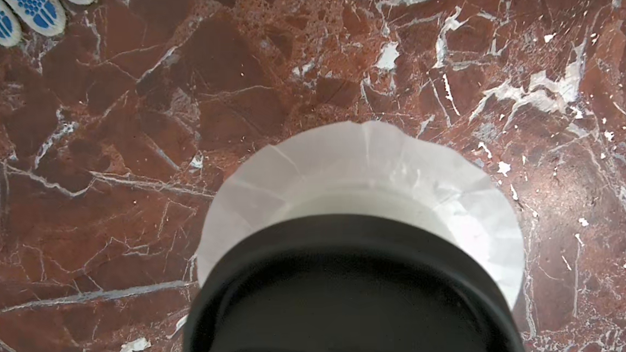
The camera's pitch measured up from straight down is 14°.
